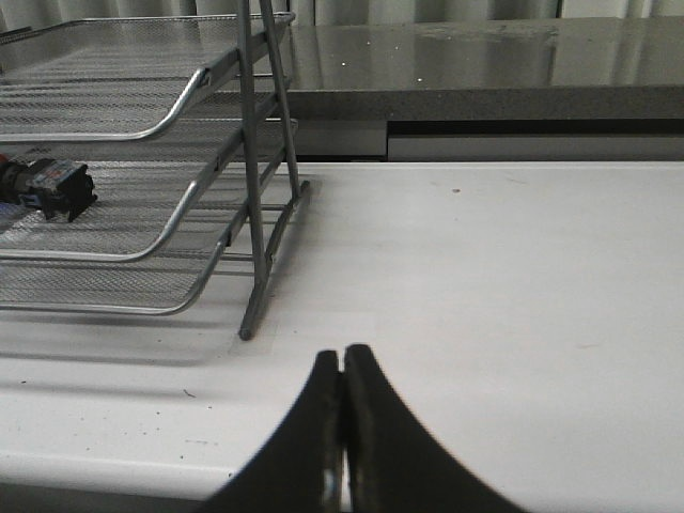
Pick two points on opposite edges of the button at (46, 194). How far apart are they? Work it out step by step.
Physical size ~ 4.0 cm
Opposite edges: (45, 217), (50, 159)
Apparent size = sqrt((50 - 45)**2 + (217 - 159)**2) = 58 px
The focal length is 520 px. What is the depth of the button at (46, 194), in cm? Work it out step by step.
Distance = focal length * physical size / apparent size = 520 * 4.0 / 58 = 35.9 cm
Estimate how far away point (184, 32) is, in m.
0.601
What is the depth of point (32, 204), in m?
0.355
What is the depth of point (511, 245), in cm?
49.2
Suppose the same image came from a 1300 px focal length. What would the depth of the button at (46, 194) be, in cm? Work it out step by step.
Distance = focal length * physical size / apparent size = 1300 * 4.0 / 58 = 89.7 cm
